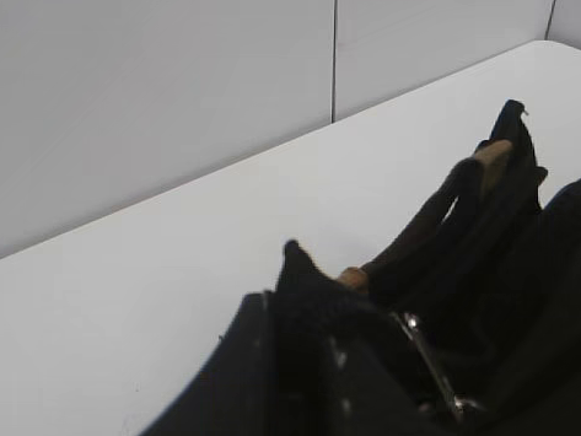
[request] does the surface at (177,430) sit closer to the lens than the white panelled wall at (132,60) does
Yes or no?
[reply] Yes.
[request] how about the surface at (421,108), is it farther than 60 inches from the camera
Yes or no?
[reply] No.
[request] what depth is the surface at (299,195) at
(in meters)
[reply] 0.533 meters.
